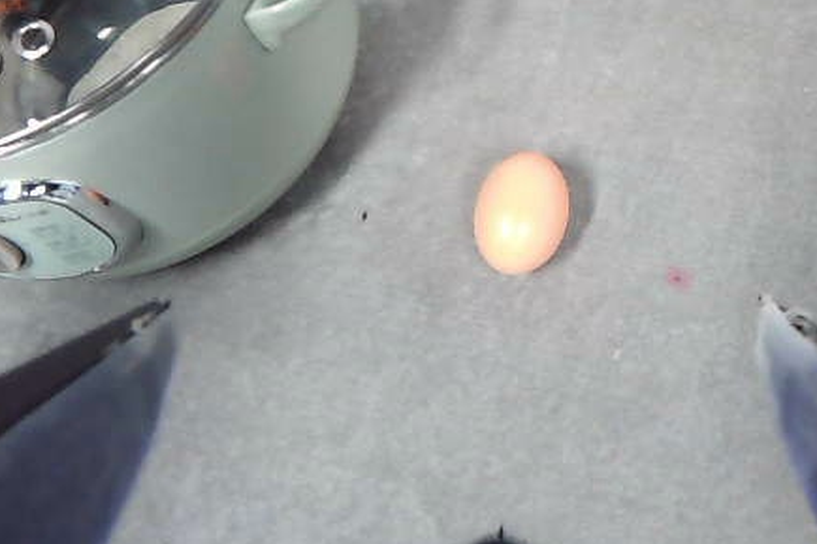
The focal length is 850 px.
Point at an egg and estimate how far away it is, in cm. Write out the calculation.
Position in the image: (520, 217)
Opposite edges: (522, 153), (522, 272)
Size in the image = 272 - 153 = 119 px
Physical size ~ 5.5 cm
Distance = focal length * physical size / size in the image = 850 * 5.5 / 119 = 39.3 cm
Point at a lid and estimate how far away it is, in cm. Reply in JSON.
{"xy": [27, 10], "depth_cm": 45.3}
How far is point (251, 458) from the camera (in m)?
0.38
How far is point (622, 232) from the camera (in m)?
0.40
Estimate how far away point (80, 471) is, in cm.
9.8
